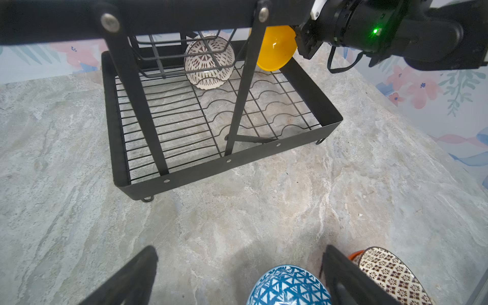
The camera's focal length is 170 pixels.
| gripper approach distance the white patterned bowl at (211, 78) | 37.9 cm |
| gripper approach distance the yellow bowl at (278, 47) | 36.1 cm |
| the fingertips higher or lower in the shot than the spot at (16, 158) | lower |
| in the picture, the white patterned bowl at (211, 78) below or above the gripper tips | above |
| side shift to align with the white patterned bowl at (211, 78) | 6.4 cm to the left |
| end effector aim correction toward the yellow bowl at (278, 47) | 8.8 cm to the right; 11.8 cm up |
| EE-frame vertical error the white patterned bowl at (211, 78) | 5.9 cm up |
